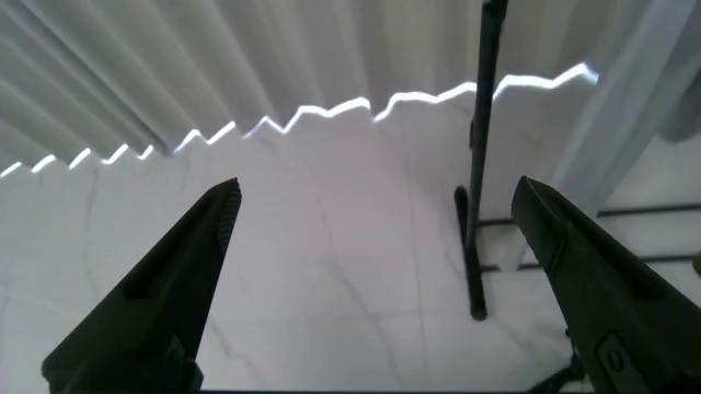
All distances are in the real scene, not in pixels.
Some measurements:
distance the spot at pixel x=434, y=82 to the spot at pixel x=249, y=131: 0.76 metres
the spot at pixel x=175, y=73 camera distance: 1.21 metres
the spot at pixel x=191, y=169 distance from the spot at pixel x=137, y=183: 0.25 metres
